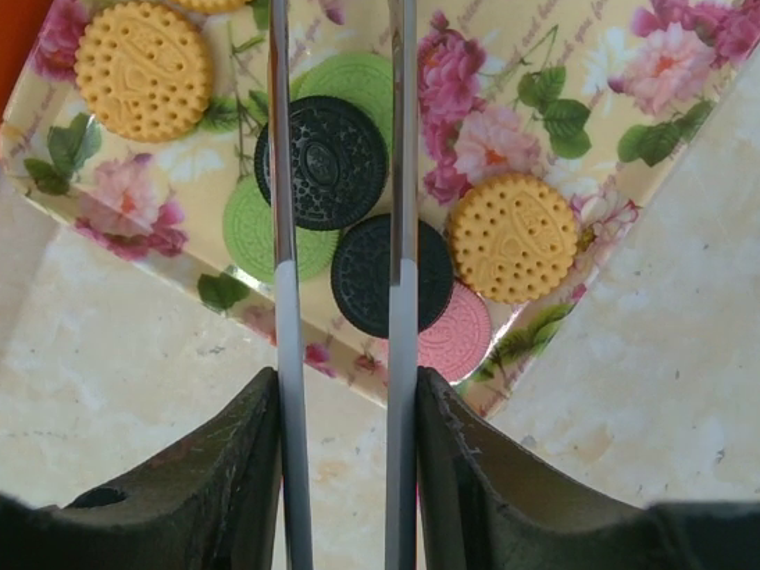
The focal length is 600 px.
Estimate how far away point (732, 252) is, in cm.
24.0
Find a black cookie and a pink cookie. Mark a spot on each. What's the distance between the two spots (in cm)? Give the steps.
Black cookie: at (336, 143), depth ≈ 20.5 cm
Pink cookie: at (456, 341), depth ≈ 23.7 cm
Gap across the image ≈ 8.3 cm
Depth gap = 23.7 − 20.5 = 3.2 cm
Straight-line distance = √(gap across the image² + depth gap²) = √(8.3² + 3.2²) = 8.9 cm
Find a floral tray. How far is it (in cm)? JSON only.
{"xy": [587, 50], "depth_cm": 21.8}
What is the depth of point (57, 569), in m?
0.04
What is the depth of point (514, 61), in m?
0.22
